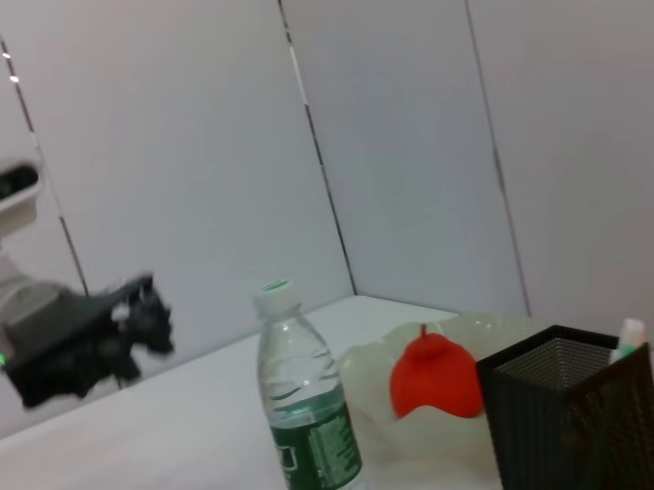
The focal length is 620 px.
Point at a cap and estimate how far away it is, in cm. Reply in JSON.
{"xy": [278, 296], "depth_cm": 42.6}
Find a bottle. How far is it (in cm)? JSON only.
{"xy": [300, 388], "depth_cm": 42.8}
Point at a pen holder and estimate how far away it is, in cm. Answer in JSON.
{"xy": [570, 415], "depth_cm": 33.1}
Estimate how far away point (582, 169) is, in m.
0.60
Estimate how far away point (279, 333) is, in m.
0.43
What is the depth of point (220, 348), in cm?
96.6
